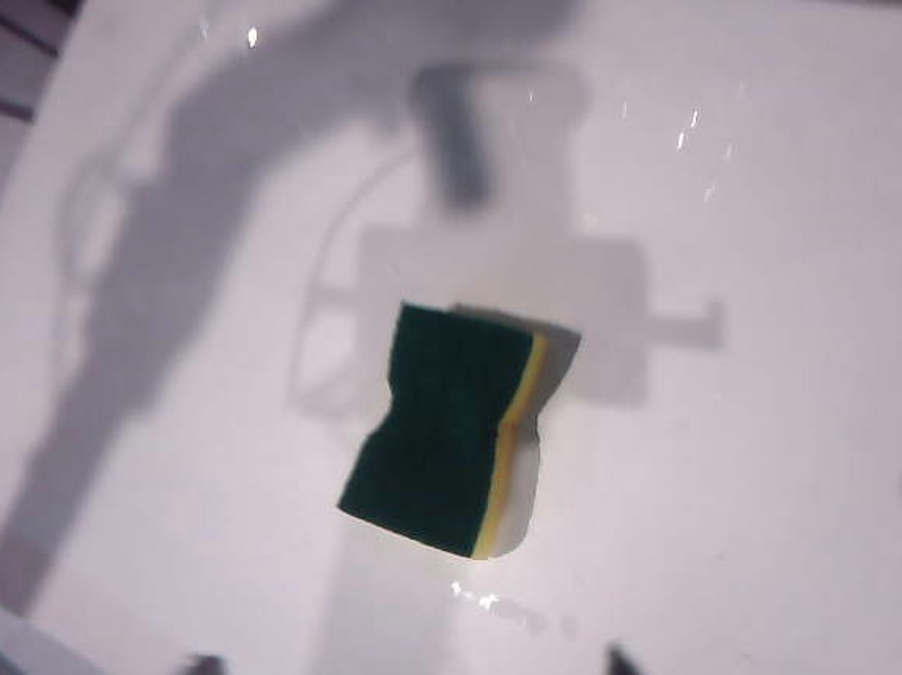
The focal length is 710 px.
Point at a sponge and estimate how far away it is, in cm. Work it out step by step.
Position in the image: (484, 365)
Opposite edges: (413, 539), (472, 318)
Apparent size = sqrt((472 - 413)^2 + (539 - 318)^2) = 229 px
Physical size ≈ 9.9 cm
Distance = focal length * physical size / apparent size = 710 * 9.9 / 229 = 30.7 cm
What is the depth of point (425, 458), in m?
0.31
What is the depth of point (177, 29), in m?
0.47
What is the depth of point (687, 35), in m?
0.34
